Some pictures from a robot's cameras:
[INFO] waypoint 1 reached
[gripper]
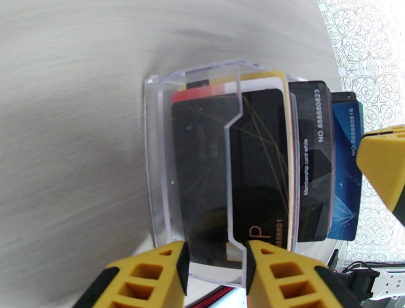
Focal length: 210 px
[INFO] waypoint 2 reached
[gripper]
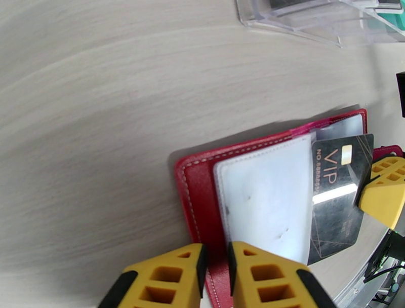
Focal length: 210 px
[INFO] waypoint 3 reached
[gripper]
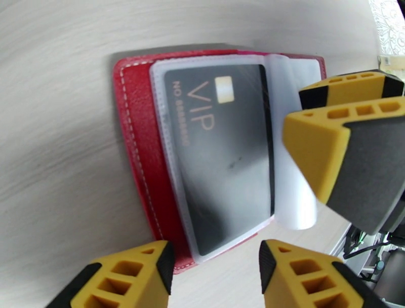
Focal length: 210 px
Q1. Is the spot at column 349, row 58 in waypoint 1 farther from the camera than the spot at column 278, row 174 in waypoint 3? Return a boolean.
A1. True

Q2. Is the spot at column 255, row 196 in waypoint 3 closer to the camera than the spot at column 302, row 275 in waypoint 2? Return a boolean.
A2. False

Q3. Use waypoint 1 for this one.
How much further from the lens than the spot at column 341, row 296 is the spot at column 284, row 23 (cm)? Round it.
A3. Roughly 20 centimeters

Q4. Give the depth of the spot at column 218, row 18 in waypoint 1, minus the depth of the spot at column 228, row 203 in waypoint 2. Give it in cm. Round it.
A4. 6 centimeters

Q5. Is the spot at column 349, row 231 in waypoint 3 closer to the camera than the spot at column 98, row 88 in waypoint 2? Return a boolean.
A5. False

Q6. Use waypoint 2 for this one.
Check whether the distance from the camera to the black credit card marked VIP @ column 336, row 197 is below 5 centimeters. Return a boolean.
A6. False

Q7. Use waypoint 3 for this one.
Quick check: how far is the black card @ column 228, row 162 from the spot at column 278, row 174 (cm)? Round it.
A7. Roughly 4 centimeters

